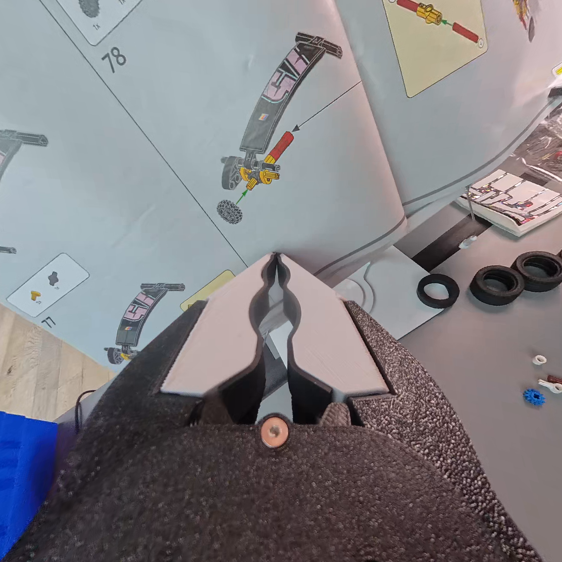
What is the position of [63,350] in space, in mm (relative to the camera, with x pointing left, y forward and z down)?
(1402, 1521, 450)

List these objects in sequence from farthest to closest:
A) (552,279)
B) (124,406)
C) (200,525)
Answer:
1. (552,279)
2. (124,406)
3. (200,525)

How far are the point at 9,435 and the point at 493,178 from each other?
2.535 ft

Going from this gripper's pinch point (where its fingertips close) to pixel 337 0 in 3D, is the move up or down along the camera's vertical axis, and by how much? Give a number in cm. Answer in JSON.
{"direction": "up", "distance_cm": 12.7}

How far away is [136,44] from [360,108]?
11.1cm

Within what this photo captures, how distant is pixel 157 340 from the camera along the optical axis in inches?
3.08

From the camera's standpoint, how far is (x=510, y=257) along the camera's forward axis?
0.964 ft

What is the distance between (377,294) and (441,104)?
21.8 cm

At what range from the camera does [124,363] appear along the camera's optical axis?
164 mm

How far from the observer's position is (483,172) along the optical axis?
0.565 feet

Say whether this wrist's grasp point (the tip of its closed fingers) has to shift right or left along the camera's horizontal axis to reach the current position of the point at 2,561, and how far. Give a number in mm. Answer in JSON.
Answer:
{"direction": "left", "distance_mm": 48}

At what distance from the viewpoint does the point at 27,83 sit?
0.10 metres

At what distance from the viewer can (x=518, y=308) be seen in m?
0.26

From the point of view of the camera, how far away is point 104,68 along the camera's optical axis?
101 millimetres

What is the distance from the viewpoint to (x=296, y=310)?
0.10 metres

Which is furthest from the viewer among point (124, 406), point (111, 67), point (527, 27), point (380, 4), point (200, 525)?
point (527, 27)

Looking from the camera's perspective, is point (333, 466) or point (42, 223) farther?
point (42, 223)

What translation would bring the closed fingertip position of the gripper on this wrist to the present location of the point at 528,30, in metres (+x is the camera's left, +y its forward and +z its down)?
(-0.165, 0.004, -0.152)

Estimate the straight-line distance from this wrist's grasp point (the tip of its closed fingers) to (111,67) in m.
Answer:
0.12

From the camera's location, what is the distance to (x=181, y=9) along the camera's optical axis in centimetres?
9.9

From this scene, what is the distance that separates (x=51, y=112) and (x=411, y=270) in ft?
1.19

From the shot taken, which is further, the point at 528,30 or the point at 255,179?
the point at 528,30

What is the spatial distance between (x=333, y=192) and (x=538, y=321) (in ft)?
0.93

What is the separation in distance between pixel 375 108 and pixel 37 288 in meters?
0.23

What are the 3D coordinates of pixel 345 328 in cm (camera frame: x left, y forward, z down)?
(-2.3, 8.4, 1.7)

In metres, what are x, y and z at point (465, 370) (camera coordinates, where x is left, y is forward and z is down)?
(-0.196, 0.249, 0.094)

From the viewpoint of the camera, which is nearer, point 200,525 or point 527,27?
point 200,525
